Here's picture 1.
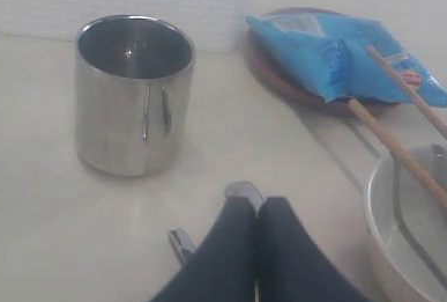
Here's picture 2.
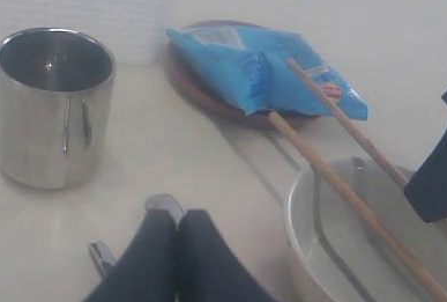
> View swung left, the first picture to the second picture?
No
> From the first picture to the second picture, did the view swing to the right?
Yes
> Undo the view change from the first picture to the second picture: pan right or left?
Left
